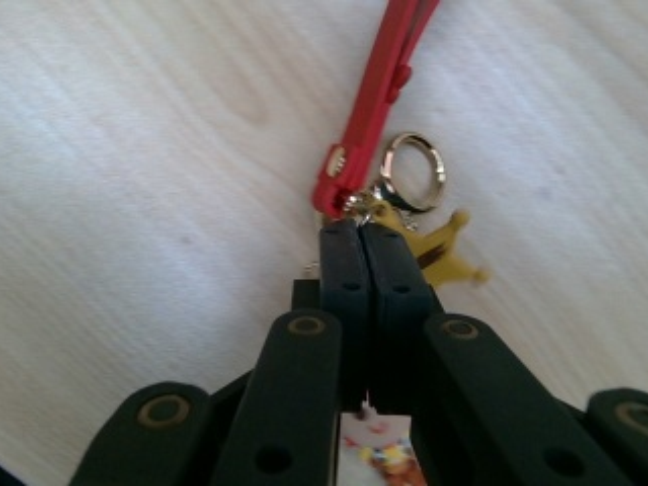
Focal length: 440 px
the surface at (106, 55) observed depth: 11.7 cm
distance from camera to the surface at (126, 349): 13.3 cm
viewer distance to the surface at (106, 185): 12.4 cm
